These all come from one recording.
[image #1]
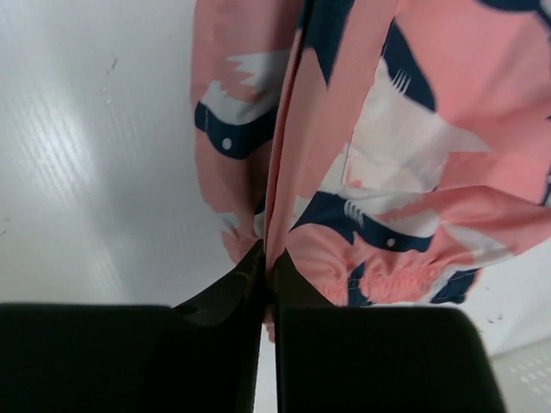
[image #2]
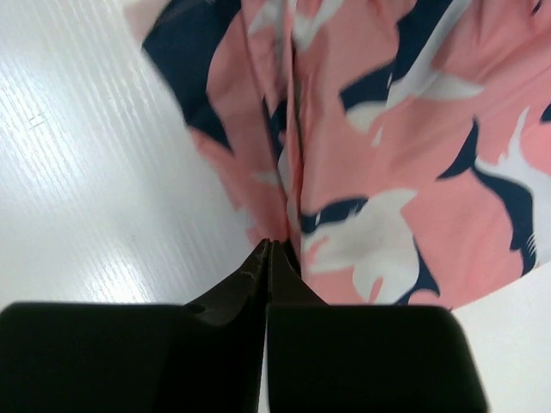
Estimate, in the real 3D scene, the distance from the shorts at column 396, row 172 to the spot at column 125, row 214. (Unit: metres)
Estimated: 0.149m.
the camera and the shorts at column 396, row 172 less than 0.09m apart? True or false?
False
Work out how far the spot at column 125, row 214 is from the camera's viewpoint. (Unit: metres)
It's 0.179m away.
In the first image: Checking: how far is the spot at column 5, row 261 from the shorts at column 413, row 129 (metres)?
About 0.227m.
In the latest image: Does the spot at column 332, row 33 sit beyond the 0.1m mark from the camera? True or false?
True
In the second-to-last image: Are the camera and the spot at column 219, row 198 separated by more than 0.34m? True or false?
False
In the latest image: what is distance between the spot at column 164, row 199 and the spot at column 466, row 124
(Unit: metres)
Estimated: 0.170m.
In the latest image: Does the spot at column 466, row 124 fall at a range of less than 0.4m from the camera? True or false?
True
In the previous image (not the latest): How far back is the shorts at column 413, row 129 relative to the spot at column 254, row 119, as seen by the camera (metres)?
0.024m farther.
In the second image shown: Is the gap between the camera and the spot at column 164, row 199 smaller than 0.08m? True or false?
False
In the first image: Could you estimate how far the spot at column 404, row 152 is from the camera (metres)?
About 0.187m from the camera.
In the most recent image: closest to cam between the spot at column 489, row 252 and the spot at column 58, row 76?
The spot at column 58, row 76 is closer.
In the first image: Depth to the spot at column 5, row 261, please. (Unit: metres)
The depth is 0.173m.
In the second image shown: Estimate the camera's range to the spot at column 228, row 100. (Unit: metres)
It's 0.162m away.
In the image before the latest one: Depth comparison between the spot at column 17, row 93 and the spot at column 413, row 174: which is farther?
The spot at column 413, row 174 is farther.
